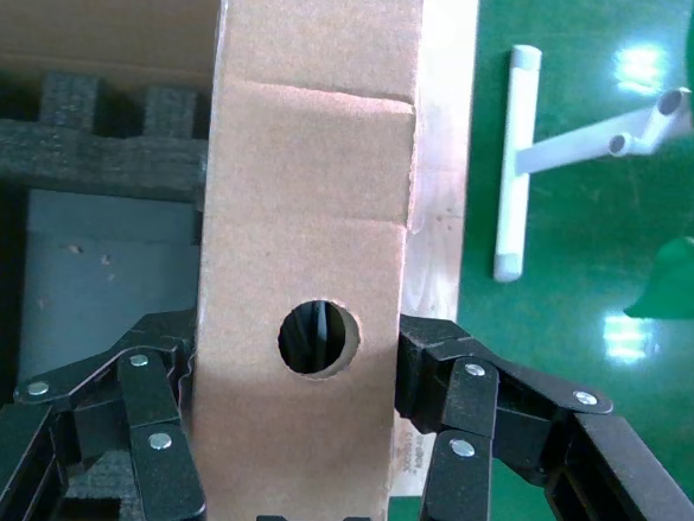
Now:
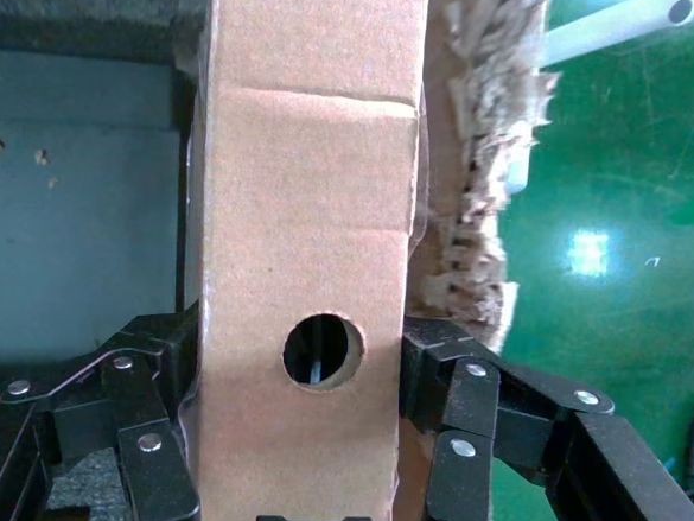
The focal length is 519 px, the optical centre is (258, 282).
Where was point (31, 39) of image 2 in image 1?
[109, 192]
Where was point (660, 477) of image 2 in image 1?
on the gripper
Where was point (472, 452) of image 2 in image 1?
on the gripper
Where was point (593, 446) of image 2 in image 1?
on the gripper
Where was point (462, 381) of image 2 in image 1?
on the gripper
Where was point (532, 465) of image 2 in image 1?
on the gripper
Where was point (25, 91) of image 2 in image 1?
[100, 219]
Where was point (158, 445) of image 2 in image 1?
on the gripper
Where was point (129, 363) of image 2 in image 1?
on the gripper
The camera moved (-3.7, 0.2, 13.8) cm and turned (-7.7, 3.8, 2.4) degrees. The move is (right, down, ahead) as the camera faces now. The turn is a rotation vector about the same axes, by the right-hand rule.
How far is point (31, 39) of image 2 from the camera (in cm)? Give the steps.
Same point in image 1: (109, 192)
Lens distortion: small
Without the rotation = (109, 192) rotated by (7.7, -3.8, -2.4) degrees = (60, 123)
Parallax in y = 123 - 39 = 84 px
Pixels from centre = 123 - 282 = -159 px
Depth = (focal length × move down - pixels from centre × move ahead) / parallax = (519 × 0.2 - (-159) × 13.8) / 84 = (103.8 - (-2194.2)) / 84 = 2298 / 84 = 27.4 cm
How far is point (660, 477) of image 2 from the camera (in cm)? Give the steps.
Same point in image 1: it moves with the camera, so can't triangulate
Depth by eye ≈ 8.5 cm
